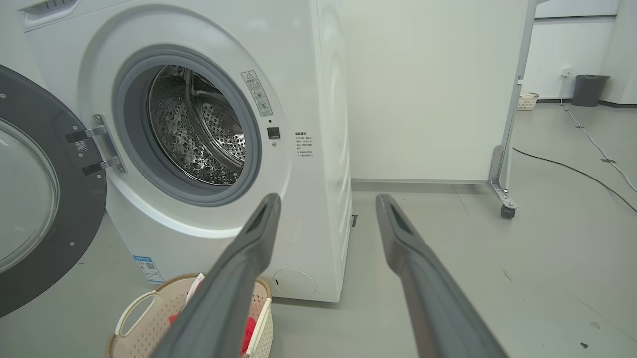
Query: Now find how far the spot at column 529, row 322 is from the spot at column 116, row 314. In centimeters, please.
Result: They're about 104.7 cm apart.
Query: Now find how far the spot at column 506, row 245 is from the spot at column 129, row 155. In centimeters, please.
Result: They're about 108.4 cm apart.
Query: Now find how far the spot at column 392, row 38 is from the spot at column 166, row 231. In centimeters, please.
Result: They're about 90.7 cm apart.
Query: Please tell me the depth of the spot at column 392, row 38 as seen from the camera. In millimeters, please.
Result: I'd say 831 mm.
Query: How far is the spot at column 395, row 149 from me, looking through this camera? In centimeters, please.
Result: About 102.1 cm.
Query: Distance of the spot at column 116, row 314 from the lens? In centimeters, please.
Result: Maybe 64.0 cm.
